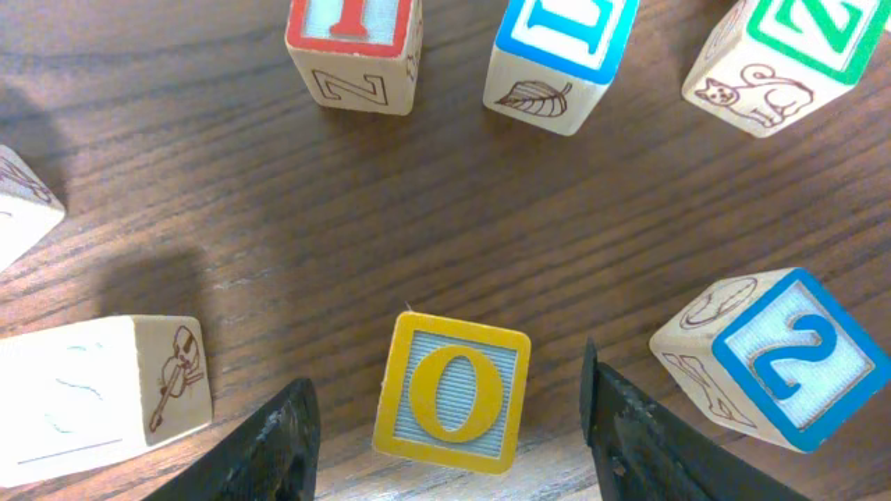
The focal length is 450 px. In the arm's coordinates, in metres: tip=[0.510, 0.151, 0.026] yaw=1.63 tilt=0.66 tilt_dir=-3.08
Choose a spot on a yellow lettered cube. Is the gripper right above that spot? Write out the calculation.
Yellow lettered cube: at (450, 408)
Going straight down, the gripper lands at: (439, 414)
Error right in the picture ≈ 0.002 m
Error up in the picture ≈ 0.002 m
Picture right, in the arm's axes = (cos(yaw), sin(yaw)) = (cos(1.63), sin(1.63)) = (-0.059, 0.998)
Picture up, in the arm's axes = (-sin(yaw), cos(yaw)) = (-0.998, -0.059)
Move = error right × picture right + error up × picture up = 0.002 × (-0.059, 0.998) + 0.002 × (-0.998, -0.059) = (-0.002, 0.002) m
Target = tip + move = (0.510, 0.151) + (-0.002, 0.002) = (0.508, 0.153) m
Length of the move = √((-0.002)² + 0.002²) = 0.003 m
Lined up (within 0.02 m)? 0.003 < 0.02, so yes
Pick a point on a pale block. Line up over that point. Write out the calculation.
Pale block: at (103, 388)
Going straight down, the gripper lands at: (439, 414)
Error right in the picture ≈ -0.071 m
Error up in the picture ≈ 0.004 m
Picture right, in the arm's axes = (cos(yaw), sin(yaw)) = (cos(1.63), sin(1.63)) = (-0.059, 0.998)
Picture up, in the arm's axes = (-sin(yaw), cos(yaw)) = (-0.998, -0.059)
Move = error right × picture right + error up × picture up = -0.071 × (-0.059, 0.998) + 0.004 × (-0.998, -0.059) = (0.000, -0.071) m
Target = tip + move = (0.510, 0.151) + (0.000, -0.071) = (0.510, 0.080) m
Length of the move = √(0.000² + (-0.071)²) = 0.071 m
Lined up before moving (within 0.02 m)? 0.071 ≥ 0.02, so no
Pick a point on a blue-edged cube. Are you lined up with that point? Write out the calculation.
Blue-edged cube: at (561, 41)
Going straight down, the gripper lands at: (439, 414)
Error right in the picture ≈ 0.028 m
Error up in the picture ≈ 0.086 m
Picture right, in the arm's axes = (cos(yaw), sin(yaw)) = (cos(1.63), sin(1.63)) = (-0.059, 0.998)
Picture up, in the arm's axes = (-sin(yaw), cos(yaw)) = (-0.998, -0.059)
Move = error right × picture right + error up × picture up = 0.028 × (-0.059, 0.998) + 0.086 × (-0.998, -0.059) = (-0.087, 0.023) m
Target = tip + move = (0.510, 0.151) + (-0.087, 0.023) = (0.423, 0.174) m
Length of the move = √((-0.087)² + 0.023²) = 0.090 m
Lined up (within 0.02 m)? 0.090 ≥ 0.02, so no
